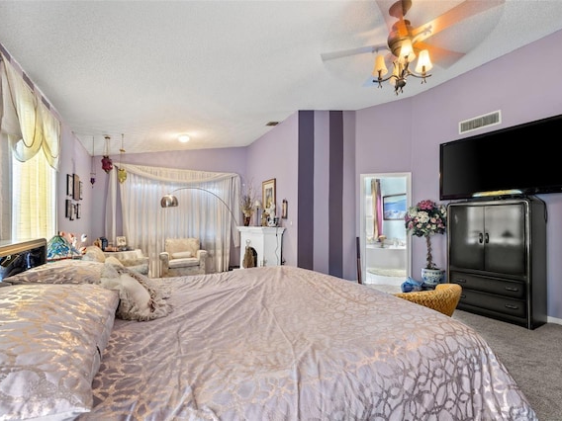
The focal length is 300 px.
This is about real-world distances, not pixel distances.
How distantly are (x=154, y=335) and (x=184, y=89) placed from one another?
3.09 metres

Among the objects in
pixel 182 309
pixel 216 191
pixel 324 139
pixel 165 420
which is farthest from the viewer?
pixel 216 191

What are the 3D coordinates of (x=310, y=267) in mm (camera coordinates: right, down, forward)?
(493, 948, 4977)

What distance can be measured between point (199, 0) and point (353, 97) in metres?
2.84

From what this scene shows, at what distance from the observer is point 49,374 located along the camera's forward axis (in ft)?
2.40

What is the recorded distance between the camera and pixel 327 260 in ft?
16.4

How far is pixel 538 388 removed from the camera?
6.29 ft

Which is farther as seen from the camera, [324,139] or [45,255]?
[324,139]

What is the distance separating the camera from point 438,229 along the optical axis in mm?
4115

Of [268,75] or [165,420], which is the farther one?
[268,75]

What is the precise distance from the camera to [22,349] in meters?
0.77

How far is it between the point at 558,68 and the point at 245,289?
13.0ft

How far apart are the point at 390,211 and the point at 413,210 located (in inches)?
68.0

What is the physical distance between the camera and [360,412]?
0.95 metres

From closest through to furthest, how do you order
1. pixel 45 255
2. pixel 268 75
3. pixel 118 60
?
pixel 45 255 → pixel 118 60 → pixel 268 75

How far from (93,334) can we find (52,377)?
31 centimetres

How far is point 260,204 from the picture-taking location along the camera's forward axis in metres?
6.34

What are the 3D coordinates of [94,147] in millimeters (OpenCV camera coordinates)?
(-3366, -1138, 5548)

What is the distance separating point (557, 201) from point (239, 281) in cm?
343

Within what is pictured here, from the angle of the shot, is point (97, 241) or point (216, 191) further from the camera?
point (216, 191)

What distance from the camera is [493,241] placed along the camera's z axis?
3297mm

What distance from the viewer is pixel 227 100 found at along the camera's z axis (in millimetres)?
4120

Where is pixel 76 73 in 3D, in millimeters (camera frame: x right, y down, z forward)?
(-1952, -1313, 2942)
